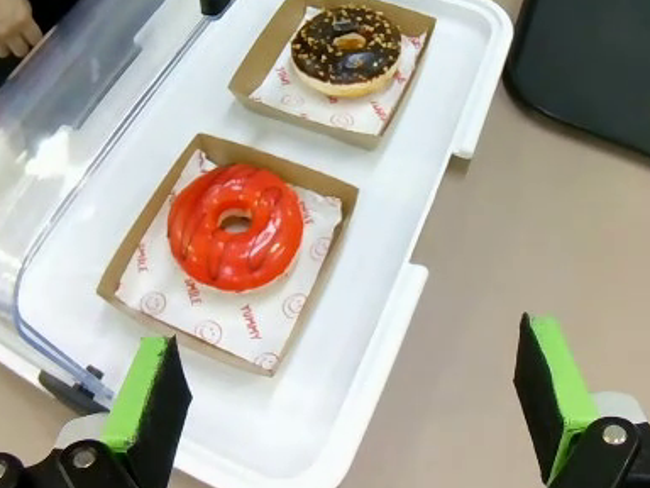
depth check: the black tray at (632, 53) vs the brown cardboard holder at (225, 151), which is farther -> The black tray.
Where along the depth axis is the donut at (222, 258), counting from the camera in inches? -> Roughly 15in.
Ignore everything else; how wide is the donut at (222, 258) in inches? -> Roughly 4in.
